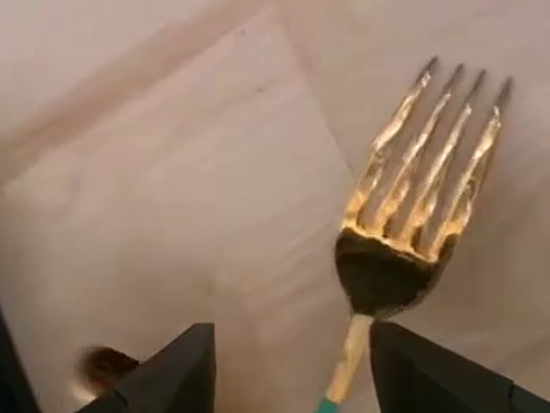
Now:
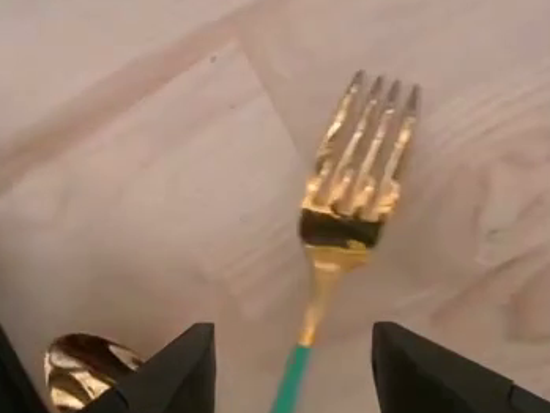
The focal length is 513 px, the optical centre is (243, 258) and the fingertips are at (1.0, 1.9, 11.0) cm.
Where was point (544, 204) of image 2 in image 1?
out of view
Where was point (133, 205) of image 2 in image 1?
[147, 198]
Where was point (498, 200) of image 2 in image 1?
out of view
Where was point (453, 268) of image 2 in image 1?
[531, 308]
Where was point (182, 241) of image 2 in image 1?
[197, 244]
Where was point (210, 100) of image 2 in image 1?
[235, 81]
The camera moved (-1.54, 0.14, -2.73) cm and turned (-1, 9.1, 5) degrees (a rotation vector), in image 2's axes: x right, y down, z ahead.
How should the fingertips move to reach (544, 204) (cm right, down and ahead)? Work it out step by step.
In image 1: out of view, so can't triangulate
Depth ≈ 13.9 cm
Right of the camera = (x − centre x) × depth / focal length = (544 − 243) × 13.9 / 513 = 8.2 cm
Down from the camera = (y − centre y) × depth / focal length = (204 − 258) × 13.9 / 513 = -1.5 cm
Offset = (right, down, depth) − fingertips = (8.2, -1.5, 13.9) − (1.0, 1.9, 11.0) = (7.2, -3.4, 2.9) cm
Is that point where the fingertips would close? no
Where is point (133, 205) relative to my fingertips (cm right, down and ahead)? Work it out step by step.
In image 1: (147, 198)
Lens distortion: small
With the camera's turn undone = (147, 198) rotated by (1, -9.1, -5) degrees = (54, 199)
Disparity in x = 54 − 133 = -79 px
Pixels from centre = 54 − 243 = -189 px
Depth = (focal length × move right − pixels from centre × move ahead) / disparity = (513 × (-1.54) − (-189) × (-2.73)) / (-79) = (-790.02 − 515.97) / (-79) = -1305.99 / (-79) = 16.5 cm
Right of the camera = (x − centre x) × depth / focal length = (133 − 243) × 16.5 / 513 = -3.5 cm
Down from the camera = (y − centre y) × depth / focal length = (205 − 258) × 16.5 / 513 = -1.7 cm
Offset = (right, down, depth) − fingertips = (-3.5, -1.7, 16.5) − (1.0, 1.9, 11.0) = (-4.5, -3.6, 5.5) cm
Is that point where the fingertips would close? no
